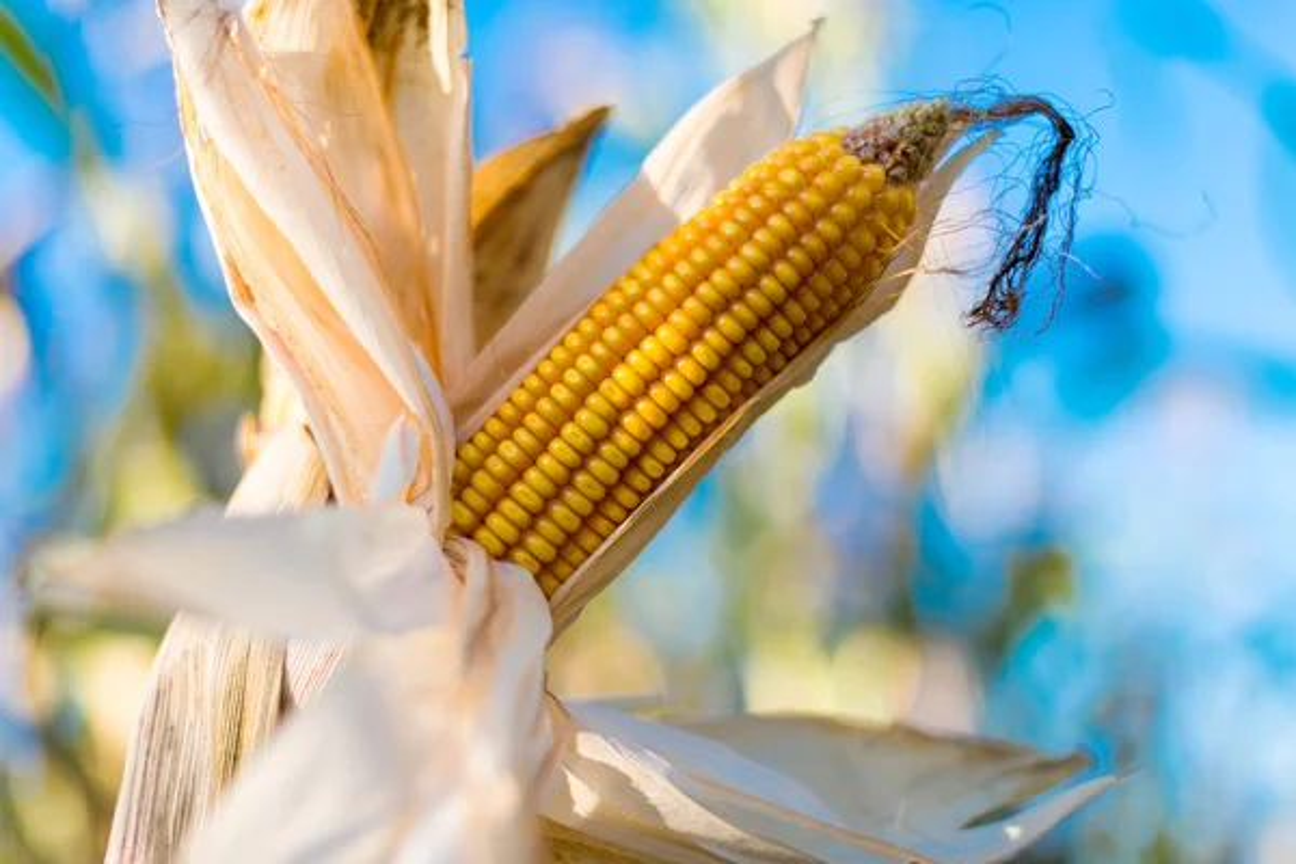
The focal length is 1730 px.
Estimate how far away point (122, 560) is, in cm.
33.5
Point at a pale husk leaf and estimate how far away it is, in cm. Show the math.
Pixel: (759, 405)
Endpoints: (556, 625), (992, 137)
Apparent size = sqrt((992 - 556)^2 + (625 - 137)^2) = 654 px
Physical size: about 17.3 cm
Depth = focal length * physical size / apparent size = 1730 * 17.3 / 654 = 45.8 cm
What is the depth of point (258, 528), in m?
0.348
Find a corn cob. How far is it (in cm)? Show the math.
Pixel: (687, 340)
Endpoints: (480, 543), (942, 102)
Apparent size = sqrt((942 - 480)^2 + (543 - 102)^2) = 639 px
Physical size: about 16.1 cm
Depth = focal length * physical size / apparent size = 1730 * 16.1 / 639 = 43.6 cm
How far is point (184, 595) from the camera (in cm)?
34.5
